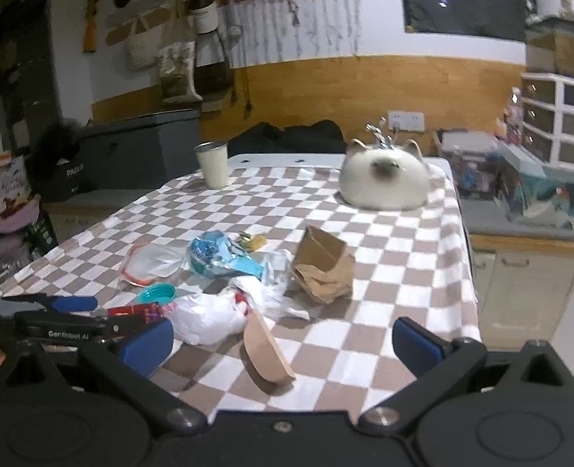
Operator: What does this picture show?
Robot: A gripper's dark fingers with blue pads reach toward a pile of crumpled wrappers, cardboard and other litter on a checkered tabletop.
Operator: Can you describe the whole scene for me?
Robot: A table with a beige and white checkered covering holds a cluster of crumpled packaging, a bent piece of brown cardboard and a teal round item, with a pale cup and a rounded whitish object farther back. Dark gripper parts with blue pads fill the lower edge of the view. Behind the table are a wood-toned panel, windows, a wall outlet and some plants.
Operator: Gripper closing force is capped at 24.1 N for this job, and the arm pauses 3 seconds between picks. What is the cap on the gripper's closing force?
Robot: The closing force is capped at 24.1 N.
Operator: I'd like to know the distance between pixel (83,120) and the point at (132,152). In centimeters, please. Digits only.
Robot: 88.6
